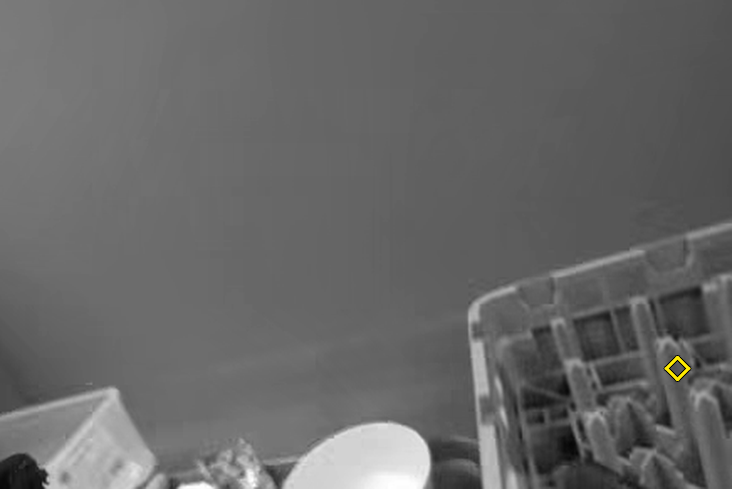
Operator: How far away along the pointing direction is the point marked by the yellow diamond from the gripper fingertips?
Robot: roughly 0.205m
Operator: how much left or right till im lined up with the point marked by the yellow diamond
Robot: right by 0.225m
